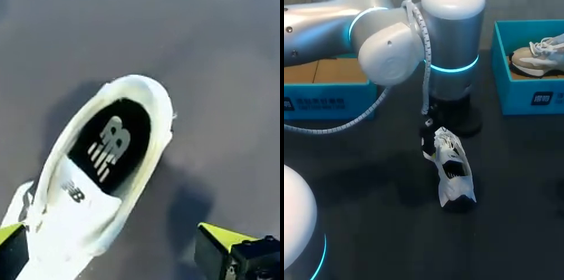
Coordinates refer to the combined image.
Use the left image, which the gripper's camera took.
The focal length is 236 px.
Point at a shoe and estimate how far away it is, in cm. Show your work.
Location: (93, 187)
Endpoints: (45, 163), (125, 222)
Size in pixels = √((125 - 45)² + (222 - 163)²) = 99 px
Real size ≈ 7.5 cm
Distance from the camera = focal length · real size / size in pixels = 236 · 7.5 / 99 = 17.9 cm
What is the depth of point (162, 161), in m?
0.263
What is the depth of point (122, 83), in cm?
16.7
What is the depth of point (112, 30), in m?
0.262
